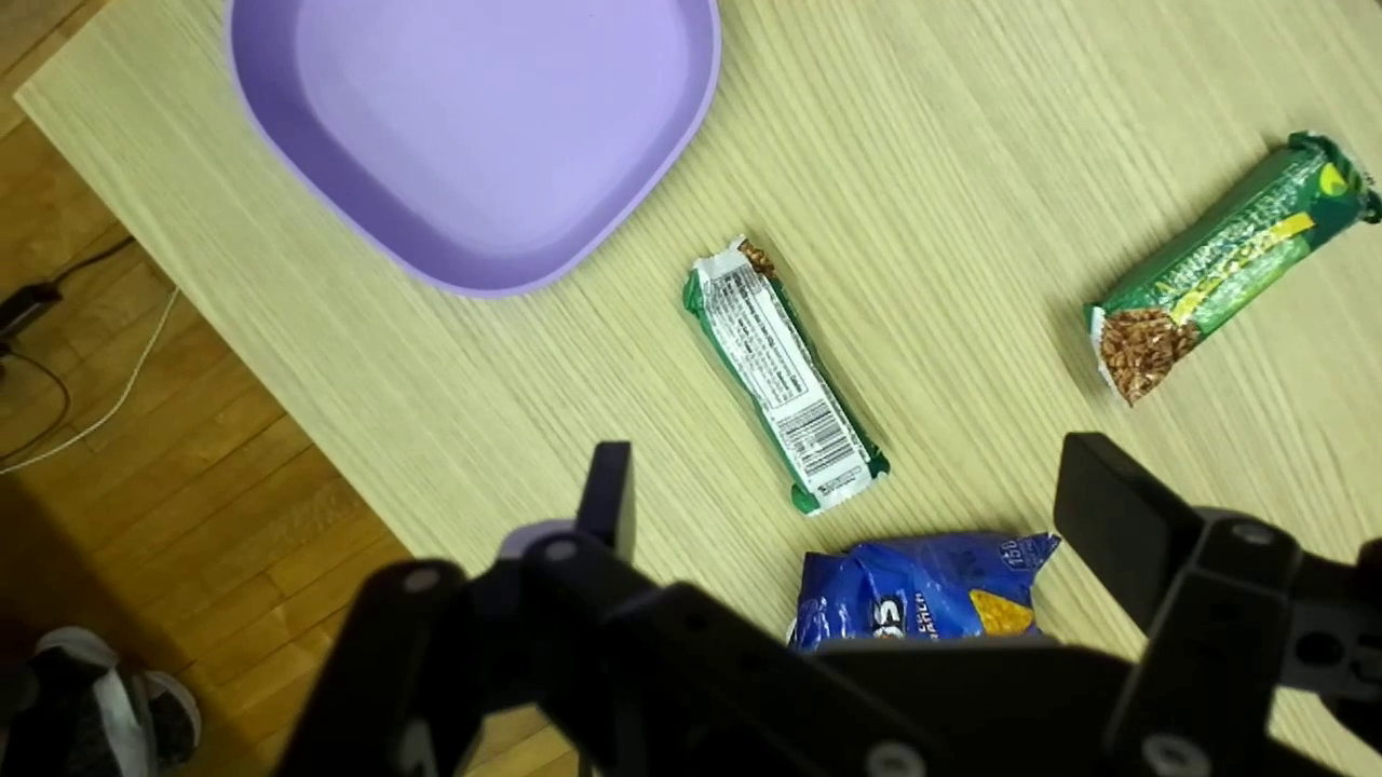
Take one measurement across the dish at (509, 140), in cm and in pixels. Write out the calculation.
Actual size ≈ 17.6 cm
Opposite edges: (272, 149), (683, 149)
Apparent size = 683 − 272 = 411 px
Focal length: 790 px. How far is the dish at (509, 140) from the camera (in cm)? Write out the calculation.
Distance = focal length × actual size / apparent size = 790 × 17.6 / 411 = 33.8 cm
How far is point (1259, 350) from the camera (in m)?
0.371
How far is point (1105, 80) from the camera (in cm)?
34.5
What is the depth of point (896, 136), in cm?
35.4
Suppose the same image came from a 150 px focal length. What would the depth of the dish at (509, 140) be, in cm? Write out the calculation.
Distance = focal length × actual size / apparent size = 150 × 17.6 / 411 = 6.4 cm
